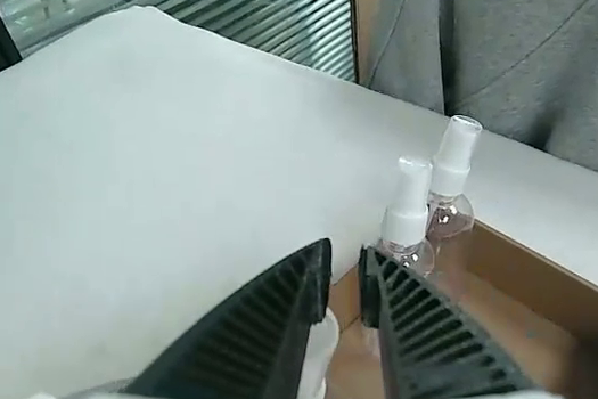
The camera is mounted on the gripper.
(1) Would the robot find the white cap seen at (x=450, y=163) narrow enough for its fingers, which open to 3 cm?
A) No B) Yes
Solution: B
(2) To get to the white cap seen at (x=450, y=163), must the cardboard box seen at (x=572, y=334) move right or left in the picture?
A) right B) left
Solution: B
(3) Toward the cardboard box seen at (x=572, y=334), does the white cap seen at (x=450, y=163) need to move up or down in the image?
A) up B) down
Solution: B
